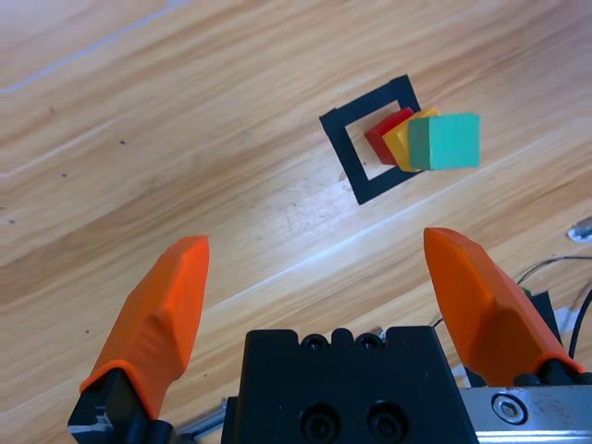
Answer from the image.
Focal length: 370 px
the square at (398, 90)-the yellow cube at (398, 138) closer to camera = yellow cube
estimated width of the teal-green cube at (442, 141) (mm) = 53
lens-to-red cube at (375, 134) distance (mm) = 354
